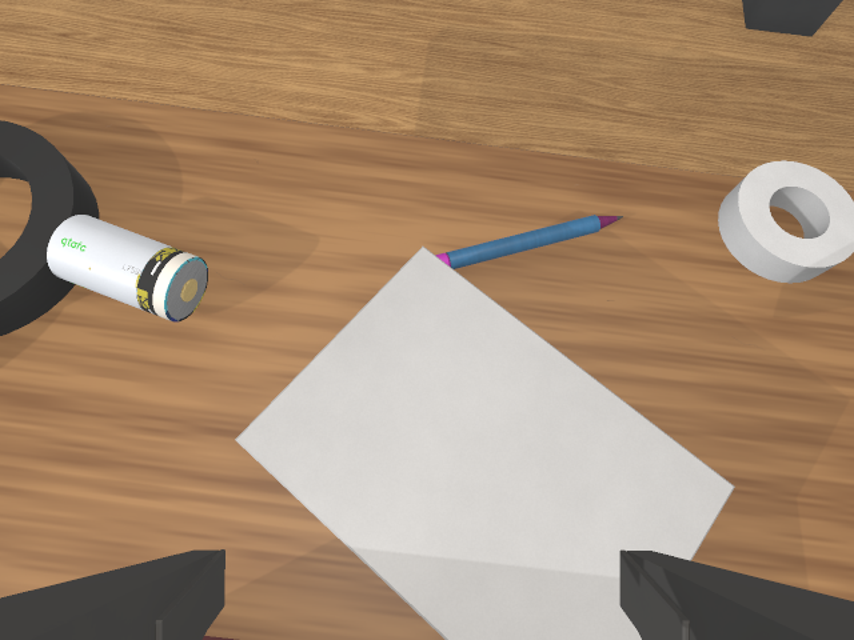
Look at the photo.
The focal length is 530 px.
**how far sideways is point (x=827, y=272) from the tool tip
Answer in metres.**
Right by 0.221 metres

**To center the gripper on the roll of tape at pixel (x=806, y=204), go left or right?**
Right

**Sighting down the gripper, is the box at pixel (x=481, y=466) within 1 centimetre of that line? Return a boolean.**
False

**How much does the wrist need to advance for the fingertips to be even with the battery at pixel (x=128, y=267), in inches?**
4.7 inches

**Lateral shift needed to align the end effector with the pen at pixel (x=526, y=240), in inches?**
Right by 2.1 inches

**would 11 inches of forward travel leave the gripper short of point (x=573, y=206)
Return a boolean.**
False

